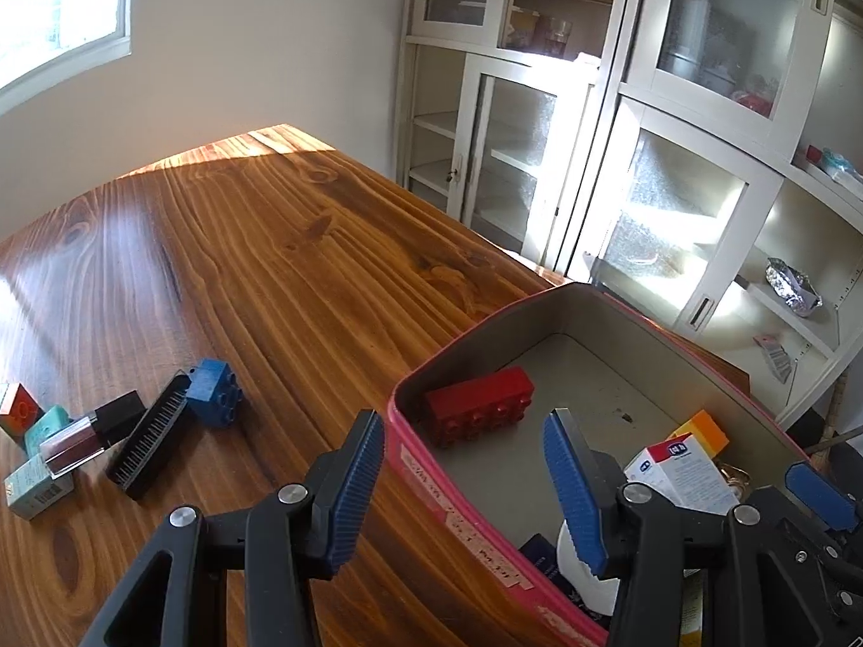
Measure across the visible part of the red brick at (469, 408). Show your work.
Actual size ≈ 6.9 cm
Endpoints: (422, 424), (534, 387)
Size in the image = √((534 − 422)² + (424 − 387)²) = 118 px
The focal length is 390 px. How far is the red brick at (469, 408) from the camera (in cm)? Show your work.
Depth = focal length × actual size ÷ size in the image = 390 × 6.9 ÷ 118 = 22.8 cm
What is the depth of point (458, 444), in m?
0.226
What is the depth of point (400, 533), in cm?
18.3
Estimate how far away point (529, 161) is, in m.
1.120
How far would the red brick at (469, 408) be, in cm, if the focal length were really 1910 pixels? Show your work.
Depth = focal length × actual size ÷ size in the image = 1910 × 6.9 ÷ 118 = 111.7 cm
